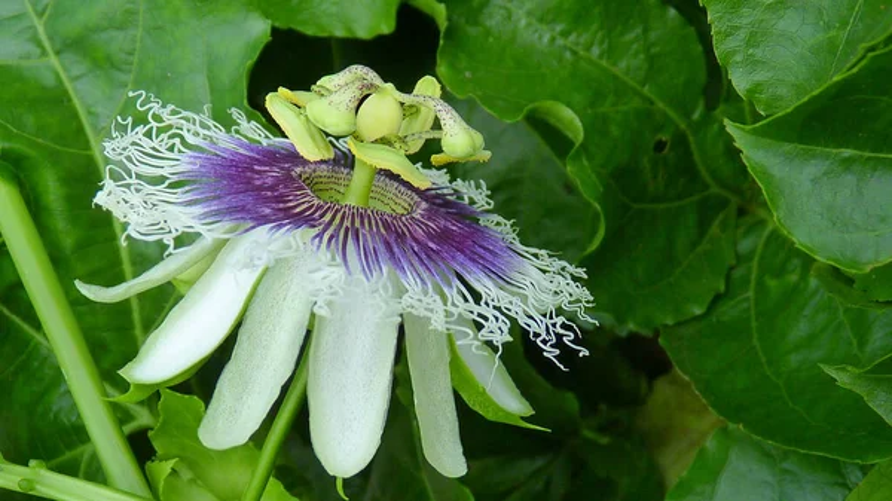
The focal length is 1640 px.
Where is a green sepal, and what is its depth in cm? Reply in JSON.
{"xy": [480, 394], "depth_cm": 18.8}
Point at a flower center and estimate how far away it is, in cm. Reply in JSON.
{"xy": [341, 180], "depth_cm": 20.8}
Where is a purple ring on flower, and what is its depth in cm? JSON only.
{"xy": [345, 228], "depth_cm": 19.0}
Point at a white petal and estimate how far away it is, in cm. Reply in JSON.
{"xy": [351, 376], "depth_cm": 17.8}
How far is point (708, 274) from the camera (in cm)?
23.4
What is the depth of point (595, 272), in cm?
22.9
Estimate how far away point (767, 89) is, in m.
0.20
